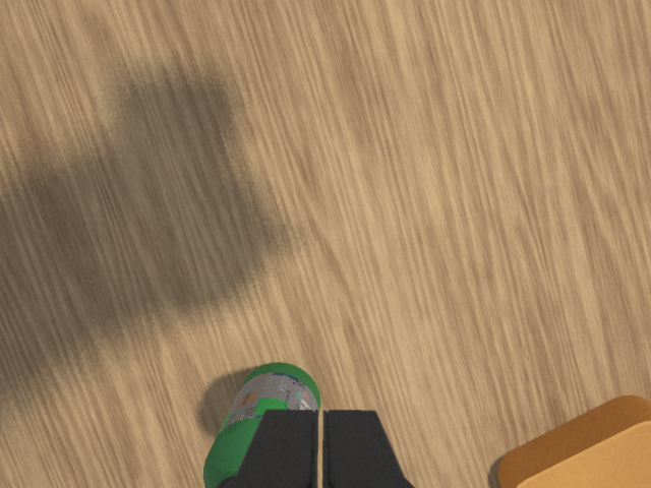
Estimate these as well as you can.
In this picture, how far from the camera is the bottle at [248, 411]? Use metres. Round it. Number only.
0.28
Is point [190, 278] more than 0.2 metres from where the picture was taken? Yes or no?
yes
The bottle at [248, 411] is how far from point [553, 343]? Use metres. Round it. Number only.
0.17
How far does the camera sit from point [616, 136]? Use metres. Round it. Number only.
0.31
